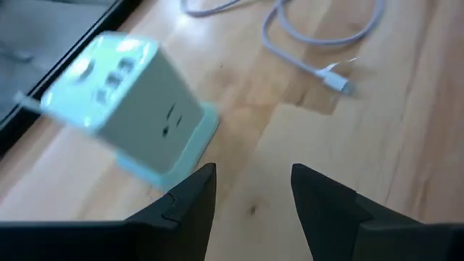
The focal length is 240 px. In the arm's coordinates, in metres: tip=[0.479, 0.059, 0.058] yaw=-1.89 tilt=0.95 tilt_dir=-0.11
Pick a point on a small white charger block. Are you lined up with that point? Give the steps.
Small white charger block: pixel (119, 94)
Spot straight below the gripper: (274, 206)
Error right in the picture ≈ -0.067 m
Error up in the picture ≈ 0.043 m
Picture right, in the arm's axes = (cos(yaw), sin(yaw)) = (cos(-1.89), sin(-1.89)) = (-0.314, -0.949)
Picture up, in the arm's axes = (-sin(yaw), cos(yaw)) = (0.949, -0.314)
Move = error right × picture right + error up × picture up = -0.067 × (-0.314, -0.949) + 0.043 × (0.949, -0.314) = (0.062, 0.050) m
Goal = tip + move = (0.479, 0.059) + (0.062, 0.050) = (0.541, 0.109) m
Distance to move = √(0.062² + 0.050²) = 0.080 m
Lined up (within 0.02 m)? 0.080 ≥ 0.02, so no
